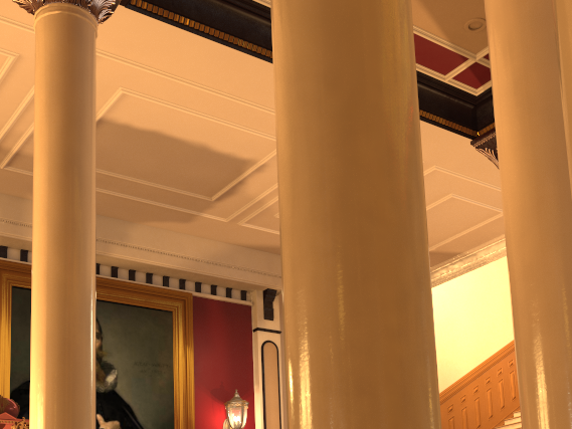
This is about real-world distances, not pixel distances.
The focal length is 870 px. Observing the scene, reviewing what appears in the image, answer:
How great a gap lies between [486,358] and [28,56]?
30.9ft

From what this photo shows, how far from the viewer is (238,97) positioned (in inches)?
331

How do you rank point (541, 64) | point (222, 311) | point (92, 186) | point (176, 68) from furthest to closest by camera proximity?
point (222, 311) → point (176, 68) → point (92, 186) → point (541, 64)

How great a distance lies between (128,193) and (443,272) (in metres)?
4.83

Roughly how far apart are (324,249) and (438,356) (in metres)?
12.4

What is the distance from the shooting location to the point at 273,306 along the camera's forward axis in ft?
39.0

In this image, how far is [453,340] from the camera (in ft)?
46.6

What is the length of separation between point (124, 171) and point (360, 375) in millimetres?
8049

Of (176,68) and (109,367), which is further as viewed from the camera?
(109,367)

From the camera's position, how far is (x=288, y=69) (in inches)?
86.0

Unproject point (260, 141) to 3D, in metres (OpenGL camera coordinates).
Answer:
(-0.26, 0.70, -9.14)

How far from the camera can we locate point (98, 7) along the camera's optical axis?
5868mm

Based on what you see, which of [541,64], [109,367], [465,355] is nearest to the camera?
[541,64]

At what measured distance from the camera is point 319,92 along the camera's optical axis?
210 cm

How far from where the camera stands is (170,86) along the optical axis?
27.0ft

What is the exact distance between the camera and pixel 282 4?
227cm

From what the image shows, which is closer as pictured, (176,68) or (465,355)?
(176,68)

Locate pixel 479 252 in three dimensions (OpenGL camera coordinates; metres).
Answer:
(2.64, -0.50, -12.06)

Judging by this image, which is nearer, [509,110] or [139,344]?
[509,110]

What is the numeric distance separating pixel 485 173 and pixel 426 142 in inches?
41.7

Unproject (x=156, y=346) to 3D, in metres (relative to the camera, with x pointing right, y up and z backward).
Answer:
(-1.58, -1.59, -10.75)

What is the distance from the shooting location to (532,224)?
2.53m

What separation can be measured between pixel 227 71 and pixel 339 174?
20.3 ft
